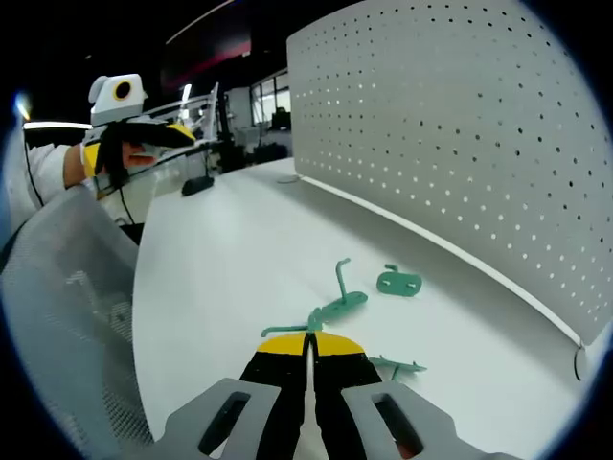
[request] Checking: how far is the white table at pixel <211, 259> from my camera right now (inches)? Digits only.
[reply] 9.4
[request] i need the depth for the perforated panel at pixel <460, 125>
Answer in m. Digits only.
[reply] 0.155
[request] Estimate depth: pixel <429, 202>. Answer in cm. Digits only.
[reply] 23.6
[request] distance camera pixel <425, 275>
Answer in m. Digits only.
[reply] 0.197
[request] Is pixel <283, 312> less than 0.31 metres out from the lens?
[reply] yes
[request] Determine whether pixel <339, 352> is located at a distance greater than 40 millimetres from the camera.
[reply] yes
